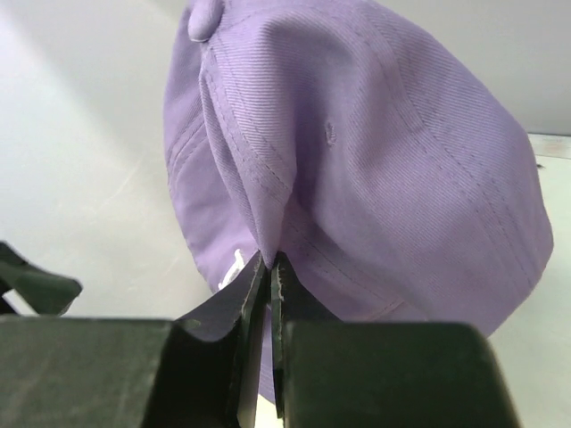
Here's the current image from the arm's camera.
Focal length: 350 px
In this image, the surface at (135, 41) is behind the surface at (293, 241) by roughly 0.531 metres.
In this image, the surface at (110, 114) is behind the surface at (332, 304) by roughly 0.534 metres.
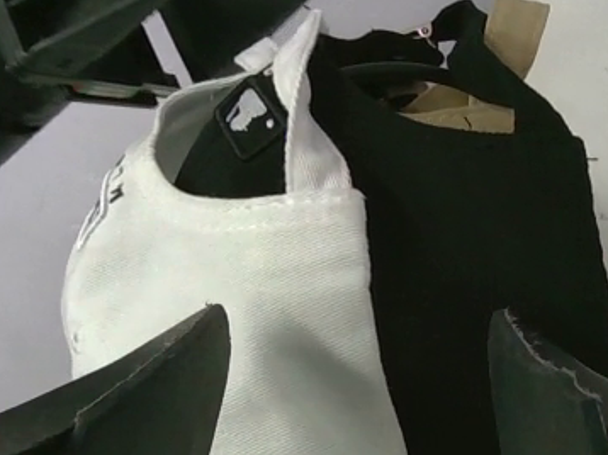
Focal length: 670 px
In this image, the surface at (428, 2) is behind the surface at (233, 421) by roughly 0.447 metres.
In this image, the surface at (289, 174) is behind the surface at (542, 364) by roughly 0.067 metres.
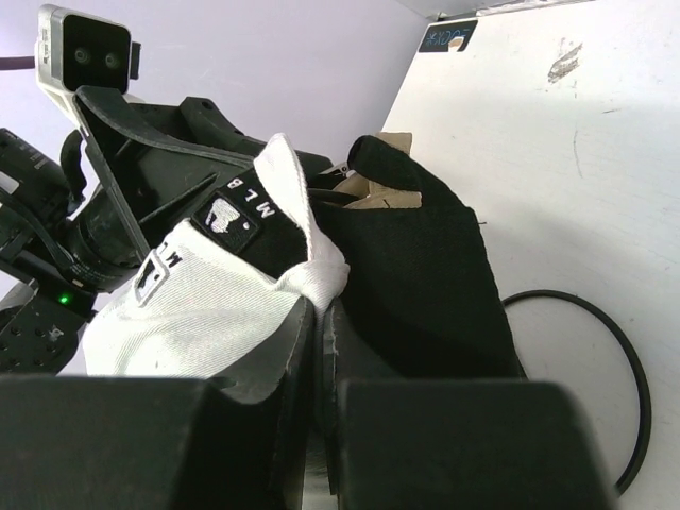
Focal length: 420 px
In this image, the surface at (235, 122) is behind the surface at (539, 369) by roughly 0.293 metres.
